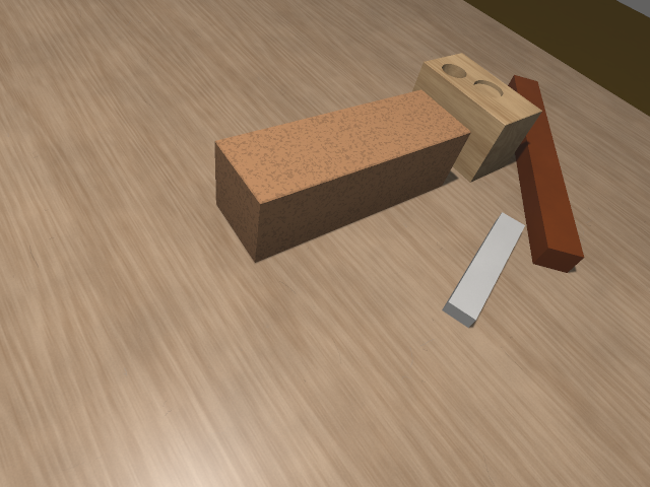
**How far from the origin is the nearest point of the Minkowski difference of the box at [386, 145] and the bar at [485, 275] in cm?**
4.9 centimetres

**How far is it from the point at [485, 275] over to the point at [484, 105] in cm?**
13.2 centimetres

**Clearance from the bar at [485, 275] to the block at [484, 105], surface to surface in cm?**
4.2 centimetres

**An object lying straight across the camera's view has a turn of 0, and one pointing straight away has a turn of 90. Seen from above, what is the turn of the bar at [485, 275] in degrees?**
55 degrees

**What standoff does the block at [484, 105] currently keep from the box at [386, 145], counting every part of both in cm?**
2.6 centimetres

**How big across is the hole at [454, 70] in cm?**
2.1 centimetres

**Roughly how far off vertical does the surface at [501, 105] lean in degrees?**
90 degrees

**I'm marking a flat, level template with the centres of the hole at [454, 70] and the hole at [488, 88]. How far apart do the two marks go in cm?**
3.1 centimetres

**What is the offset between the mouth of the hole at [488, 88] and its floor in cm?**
0.3 centimetres

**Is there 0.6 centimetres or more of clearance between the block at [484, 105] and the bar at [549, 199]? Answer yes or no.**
yes

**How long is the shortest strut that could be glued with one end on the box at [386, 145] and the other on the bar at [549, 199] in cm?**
6.9 centimetres

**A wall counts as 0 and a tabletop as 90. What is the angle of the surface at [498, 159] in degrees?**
0 degrees

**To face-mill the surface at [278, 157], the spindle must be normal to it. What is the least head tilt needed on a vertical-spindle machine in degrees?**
0 degrees

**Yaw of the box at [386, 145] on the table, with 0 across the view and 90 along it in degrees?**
34 degrees

